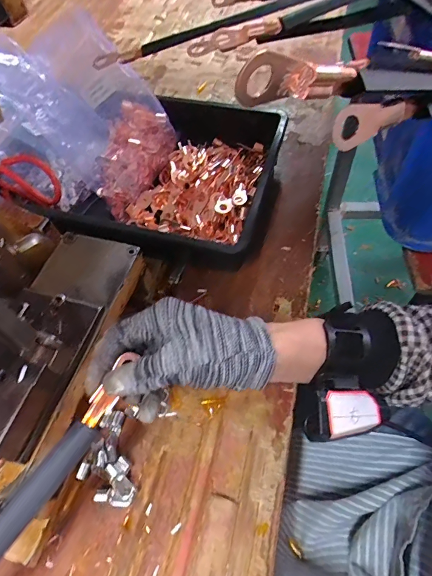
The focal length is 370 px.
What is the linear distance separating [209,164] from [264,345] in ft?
1.07

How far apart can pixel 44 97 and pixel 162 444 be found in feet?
1.34

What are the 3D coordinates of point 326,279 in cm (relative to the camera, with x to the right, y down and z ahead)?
(35.8, -2.7, 119.6)

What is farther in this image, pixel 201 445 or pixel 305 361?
pixel 201 445

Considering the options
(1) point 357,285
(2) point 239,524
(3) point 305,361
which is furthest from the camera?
(1) point 357,285

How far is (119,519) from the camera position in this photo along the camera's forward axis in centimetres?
31.7

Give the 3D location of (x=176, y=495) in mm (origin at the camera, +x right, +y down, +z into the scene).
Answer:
(-34, 183, 324)

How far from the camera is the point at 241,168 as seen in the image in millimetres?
480

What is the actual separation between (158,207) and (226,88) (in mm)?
284

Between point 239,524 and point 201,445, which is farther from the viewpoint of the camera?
point 201,445

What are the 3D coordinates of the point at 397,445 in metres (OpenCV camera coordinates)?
(0.234, 0.204, 0.474)

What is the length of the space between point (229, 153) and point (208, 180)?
0.06 metres

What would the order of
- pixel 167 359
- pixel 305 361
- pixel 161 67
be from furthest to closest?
pixel 161 67 → pixel 305 361 → pixel 167 359

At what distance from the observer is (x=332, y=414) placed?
10.15 inches

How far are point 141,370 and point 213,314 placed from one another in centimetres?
6.2

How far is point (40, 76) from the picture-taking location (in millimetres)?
435

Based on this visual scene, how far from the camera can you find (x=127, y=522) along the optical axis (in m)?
0.32

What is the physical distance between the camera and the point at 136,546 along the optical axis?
12.08 inches

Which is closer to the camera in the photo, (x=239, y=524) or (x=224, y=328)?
(x=224, y=328)

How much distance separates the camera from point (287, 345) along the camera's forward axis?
256mm

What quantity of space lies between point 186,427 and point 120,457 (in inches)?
2.53

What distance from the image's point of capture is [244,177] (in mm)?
470

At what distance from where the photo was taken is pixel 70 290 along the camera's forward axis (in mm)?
342
